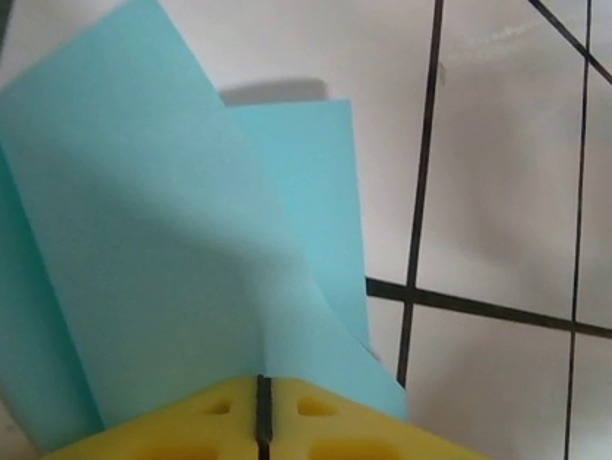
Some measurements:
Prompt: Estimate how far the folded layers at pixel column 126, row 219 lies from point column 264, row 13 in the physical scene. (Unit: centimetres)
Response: I'd say 4.5 cm.

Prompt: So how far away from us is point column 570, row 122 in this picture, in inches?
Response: The depth is 8.2 in.

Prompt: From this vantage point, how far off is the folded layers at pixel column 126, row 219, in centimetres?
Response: The folded layers at pixel column 126, row 219 sits about 9.3 cm away.

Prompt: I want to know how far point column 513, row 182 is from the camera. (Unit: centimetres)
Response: It's 17.6 cm away.

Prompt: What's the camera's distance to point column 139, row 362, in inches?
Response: It's about 3.7 in away.

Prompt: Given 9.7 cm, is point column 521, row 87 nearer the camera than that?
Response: No.

